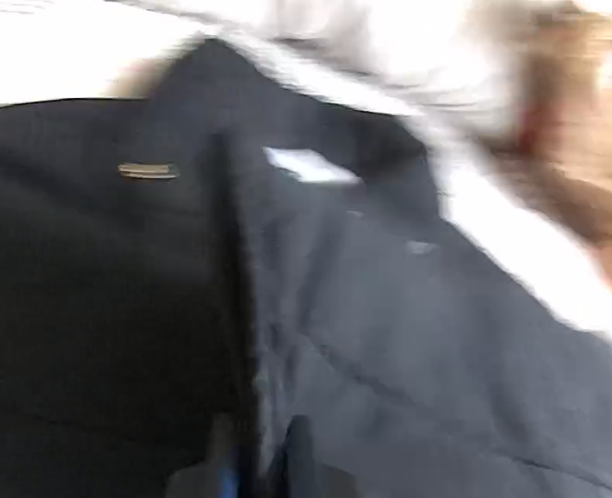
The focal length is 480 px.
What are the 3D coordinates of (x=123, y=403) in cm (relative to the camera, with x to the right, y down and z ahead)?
(-7.3, 6.1, 17.6)

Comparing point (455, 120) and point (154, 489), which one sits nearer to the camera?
point (154, 489)

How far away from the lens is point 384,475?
0.605 feet

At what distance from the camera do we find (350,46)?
603 mm

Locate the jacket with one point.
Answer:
(357, 329)

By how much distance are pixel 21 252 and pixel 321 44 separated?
517 millimetres

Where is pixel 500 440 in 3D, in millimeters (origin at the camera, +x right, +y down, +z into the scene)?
(106, 97, 225)

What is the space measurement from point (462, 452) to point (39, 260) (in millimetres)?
224

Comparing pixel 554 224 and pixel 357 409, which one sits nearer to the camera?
pixel 357 409

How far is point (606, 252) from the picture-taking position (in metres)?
0.485

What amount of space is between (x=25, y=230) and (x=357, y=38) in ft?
1.691

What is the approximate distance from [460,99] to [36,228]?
0.595m

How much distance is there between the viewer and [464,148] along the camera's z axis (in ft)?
2.092

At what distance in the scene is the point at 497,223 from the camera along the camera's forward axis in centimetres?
44.5

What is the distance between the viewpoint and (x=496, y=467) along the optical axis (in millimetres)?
214

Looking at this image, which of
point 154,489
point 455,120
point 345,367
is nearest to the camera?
point 154,489

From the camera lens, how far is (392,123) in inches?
15.55

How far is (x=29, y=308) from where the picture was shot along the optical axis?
184 mm
